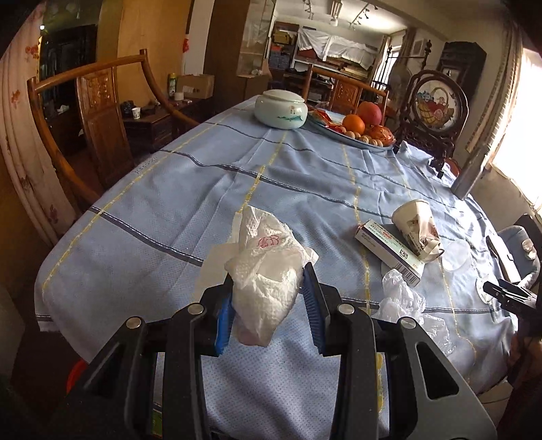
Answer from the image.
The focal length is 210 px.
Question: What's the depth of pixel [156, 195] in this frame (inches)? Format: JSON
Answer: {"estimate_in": 9}

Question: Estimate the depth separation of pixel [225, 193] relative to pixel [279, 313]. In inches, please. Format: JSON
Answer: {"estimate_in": 7}

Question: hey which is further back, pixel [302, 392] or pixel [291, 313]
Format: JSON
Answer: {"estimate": "pixel [291, 313]"}

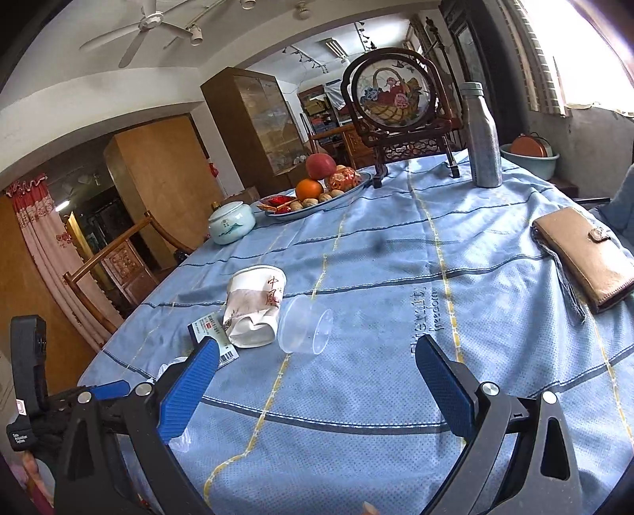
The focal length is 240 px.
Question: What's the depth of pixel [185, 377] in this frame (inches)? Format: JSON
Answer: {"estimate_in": 3}

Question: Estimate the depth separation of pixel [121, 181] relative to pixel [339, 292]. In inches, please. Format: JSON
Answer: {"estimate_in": 50}

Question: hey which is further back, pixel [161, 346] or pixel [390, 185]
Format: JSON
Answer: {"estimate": "pixel [390, 185]"}

